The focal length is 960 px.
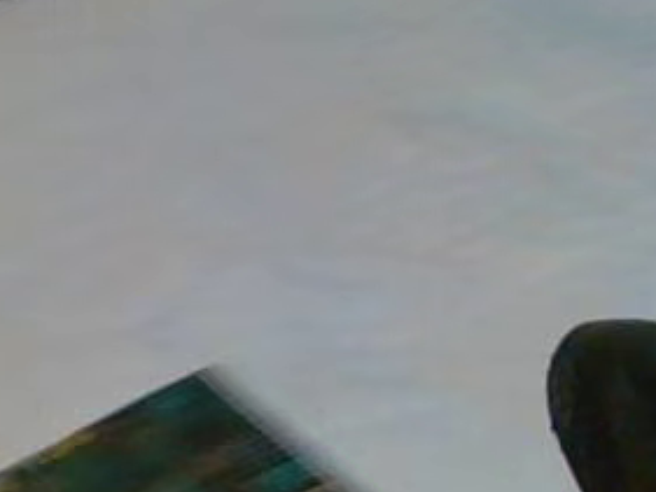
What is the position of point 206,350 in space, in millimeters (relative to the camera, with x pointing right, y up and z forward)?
(-57, -49, 441)

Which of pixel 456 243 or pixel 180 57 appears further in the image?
pixel 180 57

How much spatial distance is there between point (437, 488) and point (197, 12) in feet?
2.08

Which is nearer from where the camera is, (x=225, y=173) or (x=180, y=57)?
(x=225, y=173)

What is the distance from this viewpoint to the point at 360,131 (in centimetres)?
62.6

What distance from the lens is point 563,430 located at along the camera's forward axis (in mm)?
108

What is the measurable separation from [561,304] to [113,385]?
20.3 cm

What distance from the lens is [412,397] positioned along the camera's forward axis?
1.301 ft

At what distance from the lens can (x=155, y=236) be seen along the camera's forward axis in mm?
542

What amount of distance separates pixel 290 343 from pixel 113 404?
85 mm

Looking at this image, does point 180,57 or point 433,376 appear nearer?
point 433,376

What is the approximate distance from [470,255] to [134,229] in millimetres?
195

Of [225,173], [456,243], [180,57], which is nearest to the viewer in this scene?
[456,243]

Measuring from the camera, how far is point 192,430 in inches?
15.12

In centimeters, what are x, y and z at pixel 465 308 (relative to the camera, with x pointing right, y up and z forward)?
(6.1, -2.9, 44.8)

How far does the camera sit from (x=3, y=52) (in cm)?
87.7

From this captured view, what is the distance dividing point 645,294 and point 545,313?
44 mm

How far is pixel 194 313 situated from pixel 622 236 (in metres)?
0.21

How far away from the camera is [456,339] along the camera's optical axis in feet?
1.41

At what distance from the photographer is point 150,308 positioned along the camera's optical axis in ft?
1.57

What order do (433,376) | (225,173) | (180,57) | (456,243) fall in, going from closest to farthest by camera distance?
1. (433,376)
2. (456,243)
3. (225,173)
4. (180,57)

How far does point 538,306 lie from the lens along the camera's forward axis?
44.3 cm

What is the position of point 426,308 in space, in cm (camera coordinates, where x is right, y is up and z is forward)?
(4.4, -2.9, 45.1)
